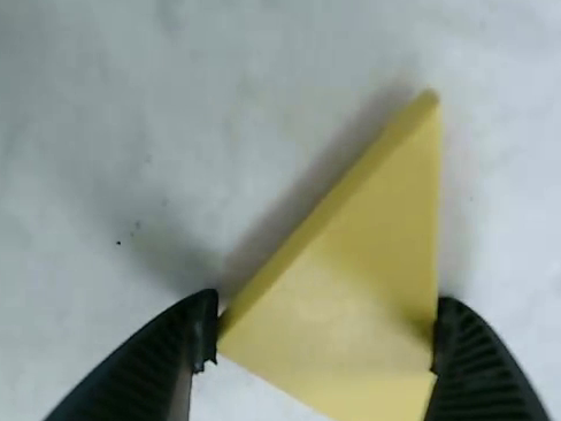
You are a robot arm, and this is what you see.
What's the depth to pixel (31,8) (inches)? 3.6 inches
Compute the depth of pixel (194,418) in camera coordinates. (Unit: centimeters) 13.5 centimeters
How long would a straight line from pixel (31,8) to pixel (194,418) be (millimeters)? 102 millimeters
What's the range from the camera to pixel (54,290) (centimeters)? 12.1 centimeters
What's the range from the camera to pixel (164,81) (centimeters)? 9.6 centimeters
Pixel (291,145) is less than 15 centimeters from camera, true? yes
